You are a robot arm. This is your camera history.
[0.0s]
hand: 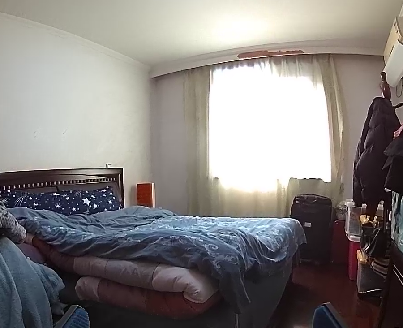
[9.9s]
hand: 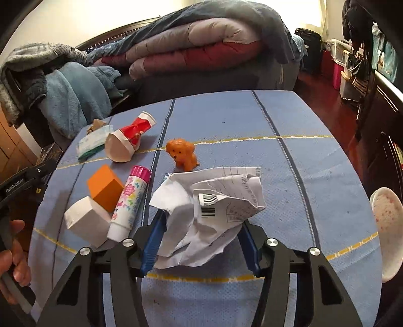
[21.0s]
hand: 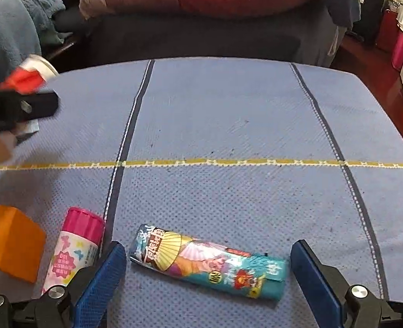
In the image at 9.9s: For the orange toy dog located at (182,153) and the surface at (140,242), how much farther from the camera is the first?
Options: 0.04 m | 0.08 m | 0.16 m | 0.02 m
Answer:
0.08 m
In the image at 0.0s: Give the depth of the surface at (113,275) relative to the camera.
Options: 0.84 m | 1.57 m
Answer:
0.84 m
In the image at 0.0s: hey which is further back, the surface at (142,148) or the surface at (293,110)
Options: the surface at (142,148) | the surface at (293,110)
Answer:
the surface at (142,148)
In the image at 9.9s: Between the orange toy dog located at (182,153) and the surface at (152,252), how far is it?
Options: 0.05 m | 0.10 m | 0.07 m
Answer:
0.10 m
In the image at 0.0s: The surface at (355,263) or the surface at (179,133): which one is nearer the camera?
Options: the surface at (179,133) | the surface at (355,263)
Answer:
the surface at (355,263)
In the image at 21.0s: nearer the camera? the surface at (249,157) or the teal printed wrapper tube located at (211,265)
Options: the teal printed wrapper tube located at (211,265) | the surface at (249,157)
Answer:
the teal printed wrapper tube located at (211,265)
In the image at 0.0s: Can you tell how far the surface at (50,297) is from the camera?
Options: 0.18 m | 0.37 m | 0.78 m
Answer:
0.78 m
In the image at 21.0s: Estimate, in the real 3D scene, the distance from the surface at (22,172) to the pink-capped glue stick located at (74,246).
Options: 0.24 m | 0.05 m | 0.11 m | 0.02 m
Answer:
0.11 m
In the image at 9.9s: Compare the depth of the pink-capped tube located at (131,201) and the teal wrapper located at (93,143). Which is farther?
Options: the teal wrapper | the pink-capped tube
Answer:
the teal wrapper
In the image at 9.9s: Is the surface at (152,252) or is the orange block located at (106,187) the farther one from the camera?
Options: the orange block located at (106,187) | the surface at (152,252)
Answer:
the orange block located at (106,187)
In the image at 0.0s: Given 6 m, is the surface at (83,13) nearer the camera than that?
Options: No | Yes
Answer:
Yes
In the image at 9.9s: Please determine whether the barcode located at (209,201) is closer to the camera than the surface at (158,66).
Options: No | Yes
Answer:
Yes
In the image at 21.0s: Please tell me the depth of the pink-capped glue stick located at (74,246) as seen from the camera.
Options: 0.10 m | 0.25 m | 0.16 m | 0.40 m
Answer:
0.10 m
